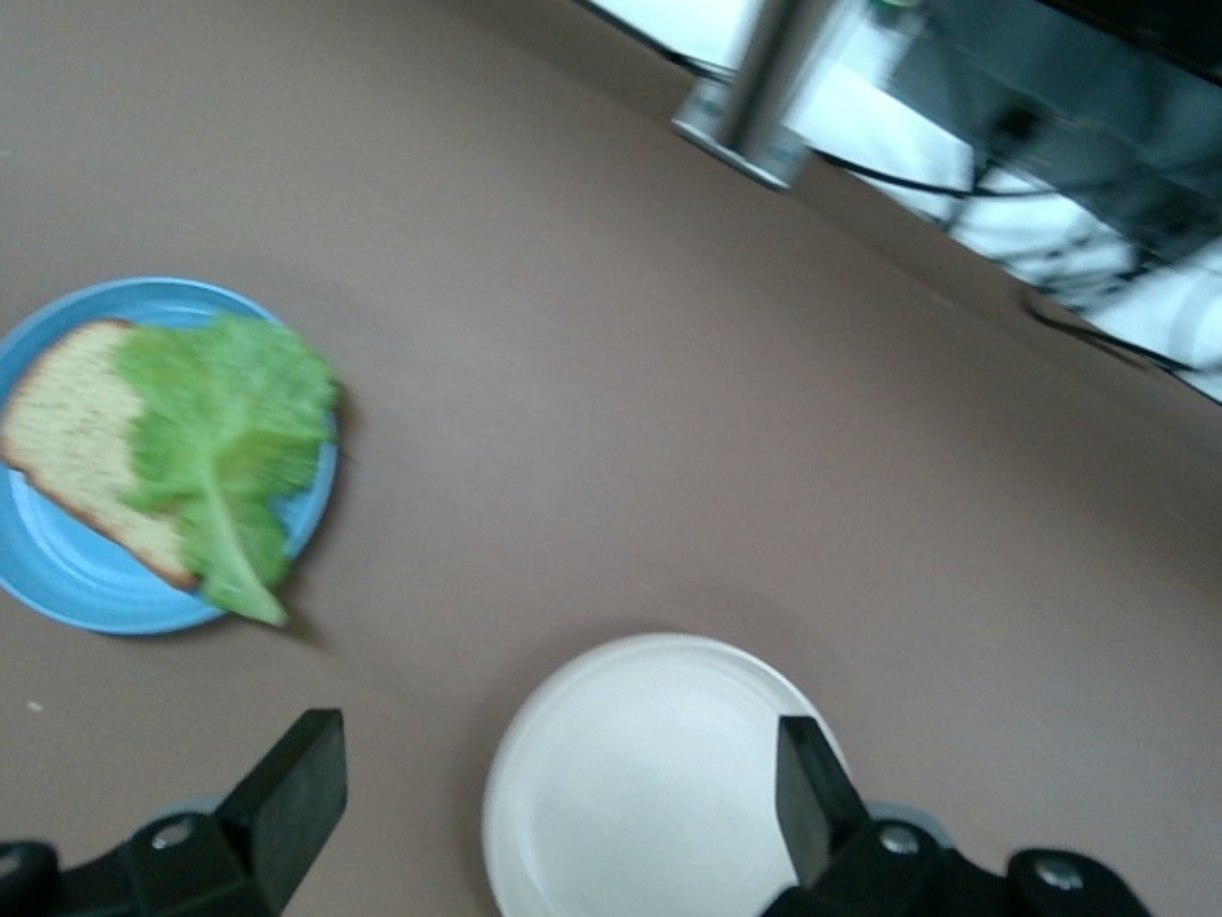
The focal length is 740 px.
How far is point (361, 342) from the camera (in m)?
0.446
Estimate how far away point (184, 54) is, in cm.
46.5
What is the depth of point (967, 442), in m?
0.468
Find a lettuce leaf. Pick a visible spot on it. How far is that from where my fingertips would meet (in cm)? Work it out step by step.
Where the fingertips would meet: pixel (567, 731), depth ≈ 16.4 cm
Lettuce leaf: pixel (226, 438), depth ≈ 38.2 cm
Forward = object depth − fingertip depth = 38.2 − 16.4 = 21.8 cm
Right of the fingertips ≈ -19.2 cm
Down from the fingertips ≈ -7.2 cm
Total distance = √(forward² + right² + down²) = √(21.8² + (-19.2)² + (-7.2)²) = 29.9 cm
